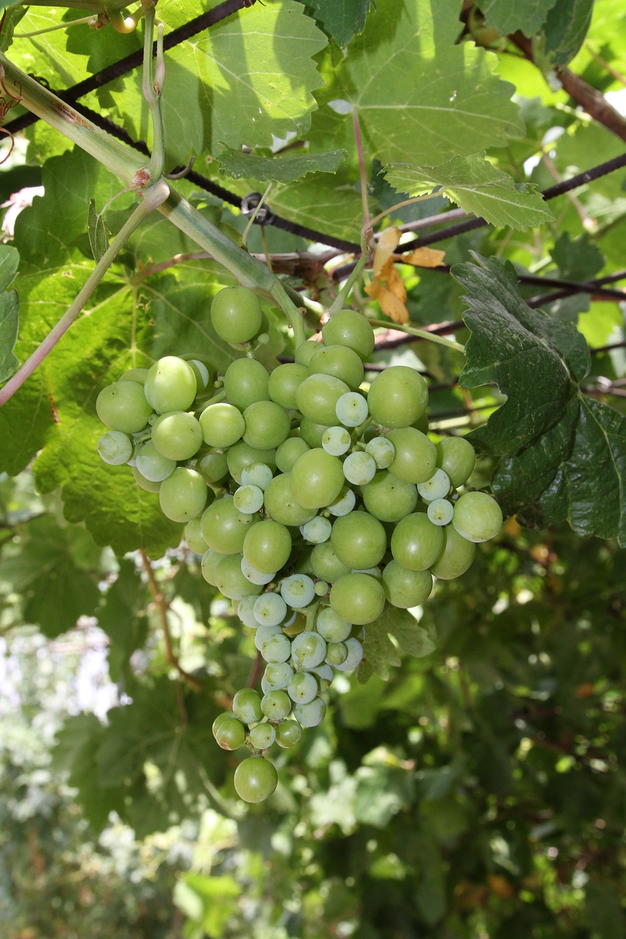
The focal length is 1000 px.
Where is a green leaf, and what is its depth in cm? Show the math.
Pixel: (475, 191)
Endpoints: (387, 166), (550, 211)
Size in pixels = sqrt((550 - 387)^2 + (211 - 166)^2) = 169 px
Real size ≈ 6.8 cm
Depth = focal length * real size / size in pixels = 1000 * 6.8 / 169 = 40.2 cm
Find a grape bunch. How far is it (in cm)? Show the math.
Pixel: (299, 505)
Endpoints: (246, 290), (321, 718)
Size in pixels = sqrt((321 - 246)^2 + (718 - 290)^2) = 435 px
Real size ≈ 15.1 cm
Depth = focal length * real size / size in pixels = 1000 * 15.1 / 435 = 34.7 cm
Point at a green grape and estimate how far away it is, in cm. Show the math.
Pixel: (236, 315)
Endpoints: (230, 287), (241, 342)
Size in pixels = sqrt((241 - 230)^2 + (342 - 287)^2) = 56 px
Real size ≈ 2.0 cm
Depth = focal length * real size / size in pixels = 1000 * 2.0 / 56 = 35.7 cm
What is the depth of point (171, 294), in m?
0.484
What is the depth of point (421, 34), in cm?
48.7
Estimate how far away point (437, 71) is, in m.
0.495
